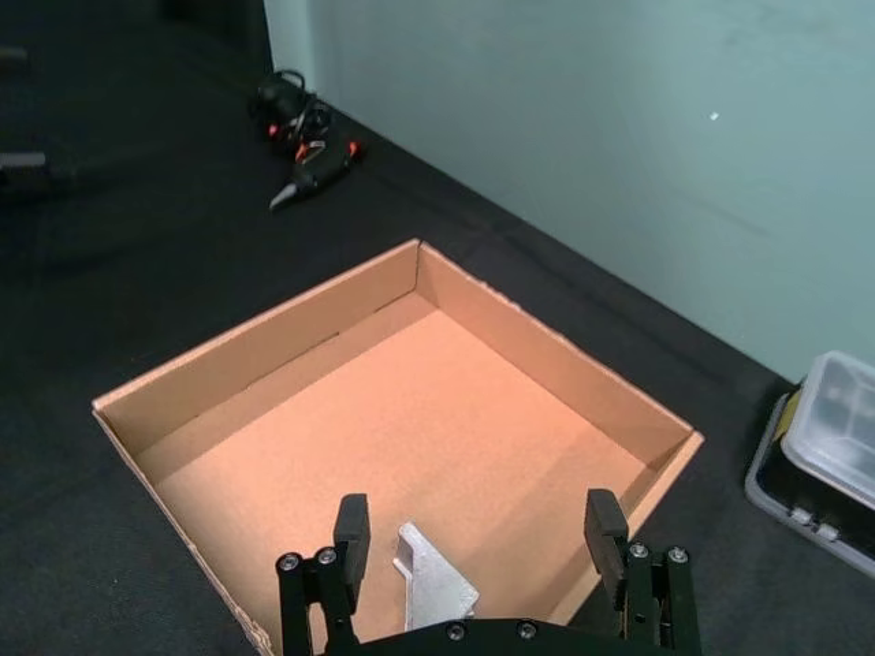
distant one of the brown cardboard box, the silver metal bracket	The brown cardboard box.
